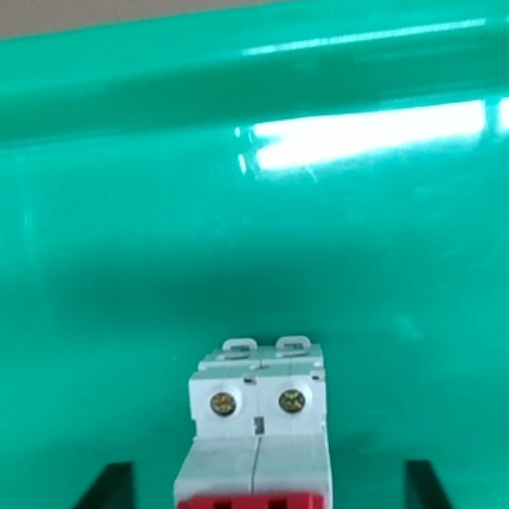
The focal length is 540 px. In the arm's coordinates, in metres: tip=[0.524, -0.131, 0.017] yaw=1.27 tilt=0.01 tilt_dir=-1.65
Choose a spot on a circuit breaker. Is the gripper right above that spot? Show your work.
Circuit breaker: pixel (253, 484)
Spot straight below the gripper: (268, 477)
Gap right in the image ≈ -0.002 m
Gap up in the image ≈ 0.018 m
Image right, in the arm's axes = (cos(yaw), sin(yaw)) = (cos(1.27), sin(1.27)) = (0.296, 0.955)
Image up, in the arm's axes = (-sin(yaw), cos(yaw)) = (-0.955, 0.296)
Move = gap right × image right + gap up × image up = -0.002 × (0.296, 0.955) + 0.018 × (-0.955, 0.296) = (-0.018, 0.003) m
Goal = tip + move = (0.524, -0.131) + (-0.018, 0.003) = (0.506, -0.128) m
Distance to move = √((-0.018)² + 0.003²) = 0.018 m
Lined up (within 0.02 m)? 0.018 < 0.02, so yes
